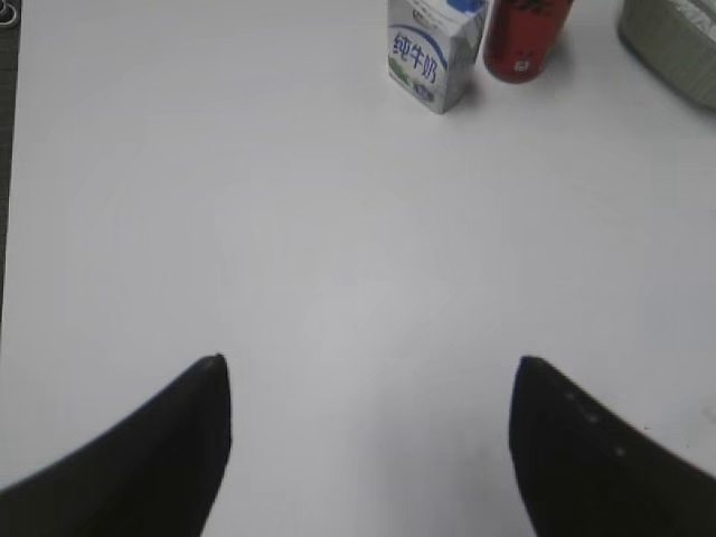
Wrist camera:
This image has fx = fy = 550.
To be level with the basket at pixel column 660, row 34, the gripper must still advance 355 mm.
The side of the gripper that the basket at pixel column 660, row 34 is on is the right.
